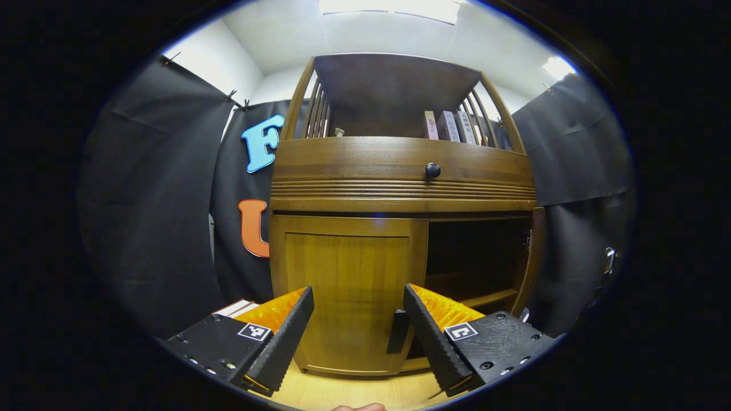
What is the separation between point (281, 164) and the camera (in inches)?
11.08

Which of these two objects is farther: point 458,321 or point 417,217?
point 417,217

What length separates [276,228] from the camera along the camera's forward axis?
0.880 feet

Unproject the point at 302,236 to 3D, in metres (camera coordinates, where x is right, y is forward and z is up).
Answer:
(-0.096, 0.270, -0.050)

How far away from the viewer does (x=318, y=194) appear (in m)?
0.273

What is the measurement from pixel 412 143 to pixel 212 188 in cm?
91.4

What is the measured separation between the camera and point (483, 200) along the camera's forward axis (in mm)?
267

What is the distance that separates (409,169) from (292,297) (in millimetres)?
253

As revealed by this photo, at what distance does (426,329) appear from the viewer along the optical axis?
0.267ft

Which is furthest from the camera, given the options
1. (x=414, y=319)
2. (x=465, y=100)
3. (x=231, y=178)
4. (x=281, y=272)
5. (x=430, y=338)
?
(x=231, y=178)

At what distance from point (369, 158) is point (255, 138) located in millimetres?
805

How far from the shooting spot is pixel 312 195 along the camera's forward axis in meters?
0.274

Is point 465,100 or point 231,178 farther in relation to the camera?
point 231,178

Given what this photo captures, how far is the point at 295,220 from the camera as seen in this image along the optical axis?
0.270 metres

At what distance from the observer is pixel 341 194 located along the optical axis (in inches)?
10.79

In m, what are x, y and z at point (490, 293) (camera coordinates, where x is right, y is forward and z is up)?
(0.299, 0.311, -0.228)

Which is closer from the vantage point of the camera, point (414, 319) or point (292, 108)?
point (414, 319)

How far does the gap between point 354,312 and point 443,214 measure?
23.8 centimetres

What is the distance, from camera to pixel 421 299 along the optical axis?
114 millimetres

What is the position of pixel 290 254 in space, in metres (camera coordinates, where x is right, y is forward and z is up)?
(-0.119, 0.268, -0.084)

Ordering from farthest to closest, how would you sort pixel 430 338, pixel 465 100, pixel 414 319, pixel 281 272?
pixel 465 100 > pixel 281 272 > pixel 414 319 > pixel 430 338

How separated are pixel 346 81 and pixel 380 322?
795 millimetres

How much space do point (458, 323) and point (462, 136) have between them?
63.5 cm
